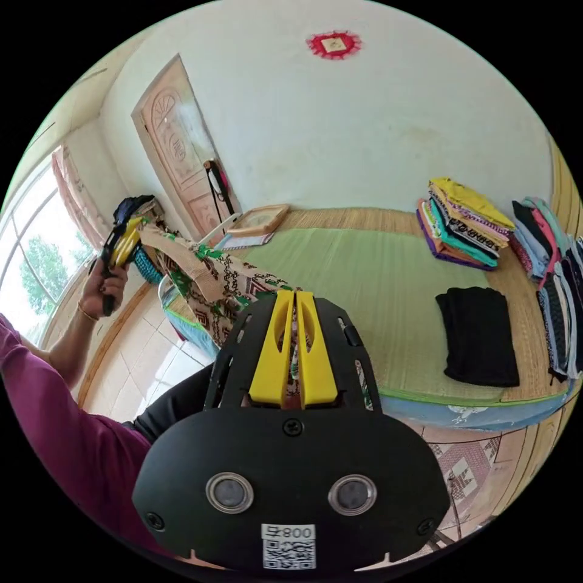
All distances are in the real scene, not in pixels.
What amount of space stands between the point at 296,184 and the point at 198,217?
1.426 m

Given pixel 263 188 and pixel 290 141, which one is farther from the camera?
pixel 263 188

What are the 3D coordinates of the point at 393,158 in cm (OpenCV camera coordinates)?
(54.6, -74.8, 64.9)

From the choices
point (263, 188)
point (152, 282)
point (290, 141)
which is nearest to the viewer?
point (290, 141)

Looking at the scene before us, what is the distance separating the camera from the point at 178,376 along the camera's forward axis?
1430 millimetres

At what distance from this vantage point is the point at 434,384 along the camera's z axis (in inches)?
13.59

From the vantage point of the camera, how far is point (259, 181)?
1115 mm

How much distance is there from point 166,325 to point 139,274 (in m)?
1.246

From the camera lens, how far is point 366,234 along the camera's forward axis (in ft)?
2.700

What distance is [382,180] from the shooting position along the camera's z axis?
0.782 m

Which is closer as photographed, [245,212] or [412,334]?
[412,334]

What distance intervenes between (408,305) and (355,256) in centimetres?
32.3

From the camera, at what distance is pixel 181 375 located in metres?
1.429

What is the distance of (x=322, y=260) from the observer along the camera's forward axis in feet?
2.523

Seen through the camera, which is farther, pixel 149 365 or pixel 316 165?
pixel 149 365

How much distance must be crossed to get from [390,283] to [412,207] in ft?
2.106

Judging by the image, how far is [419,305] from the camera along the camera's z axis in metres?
0.517

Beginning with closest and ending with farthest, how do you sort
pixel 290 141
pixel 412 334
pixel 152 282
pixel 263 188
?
pixel 412 334 < pixel 290 141 < pixel 263 188 < pixel 152 282

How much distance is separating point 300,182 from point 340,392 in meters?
1.247

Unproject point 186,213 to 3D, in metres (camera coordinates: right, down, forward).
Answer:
(-1.379, -1.066, 1.810)

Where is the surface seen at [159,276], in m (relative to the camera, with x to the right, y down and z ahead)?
(-2.048, -0.293, 2.132)

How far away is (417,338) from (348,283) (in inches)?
12.81

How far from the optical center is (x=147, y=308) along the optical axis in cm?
218.8
